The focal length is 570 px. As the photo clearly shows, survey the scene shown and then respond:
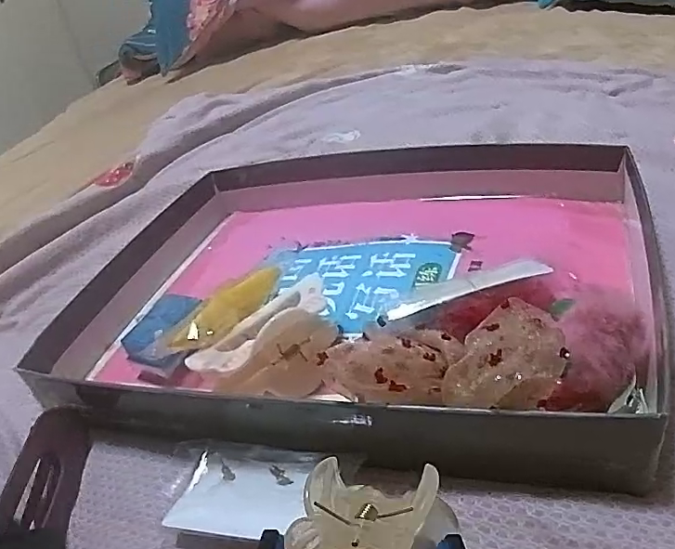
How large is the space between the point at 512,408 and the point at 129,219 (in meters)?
0.392

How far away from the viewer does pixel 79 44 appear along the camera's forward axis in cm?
259.7

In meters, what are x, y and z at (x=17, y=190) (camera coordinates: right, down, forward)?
(-0.550, -0.174, 0.879)

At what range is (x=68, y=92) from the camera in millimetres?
2576

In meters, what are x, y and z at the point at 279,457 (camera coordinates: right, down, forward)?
(-0.023, 0.070, 0.210)

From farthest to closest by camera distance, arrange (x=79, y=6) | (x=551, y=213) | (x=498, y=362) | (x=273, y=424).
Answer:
(x=79, y=6) > (x=551, y=213) > (x=273, y=424) > (x=498, y=362)

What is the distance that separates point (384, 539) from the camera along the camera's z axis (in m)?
0.115

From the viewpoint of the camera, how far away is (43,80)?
7.978 ft

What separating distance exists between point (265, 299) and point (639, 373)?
0.559 ft

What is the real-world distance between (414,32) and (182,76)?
0.613 m

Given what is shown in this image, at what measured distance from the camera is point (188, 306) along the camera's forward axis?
0.292m

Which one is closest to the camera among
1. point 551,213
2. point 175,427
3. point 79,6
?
point 175,427

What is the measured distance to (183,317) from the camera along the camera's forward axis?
284 millimetres

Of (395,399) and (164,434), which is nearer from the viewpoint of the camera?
(395,399)

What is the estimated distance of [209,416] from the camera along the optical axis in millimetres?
217

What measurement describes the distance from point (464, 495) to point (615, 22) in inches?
37.75

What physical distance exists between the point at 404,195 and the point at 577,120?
187 mm

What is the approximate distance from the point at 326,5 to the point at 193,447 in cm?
120.0

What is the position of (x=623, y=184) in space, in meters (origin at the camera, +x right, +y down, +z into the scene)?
(0.175, -0.064, 0.324)

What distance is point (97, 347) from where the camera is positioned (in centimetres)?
32.4

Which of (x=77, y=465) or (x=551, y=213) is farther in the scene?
(x=551, y=213)

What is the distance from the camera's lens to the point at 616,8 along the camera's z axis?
0.965m
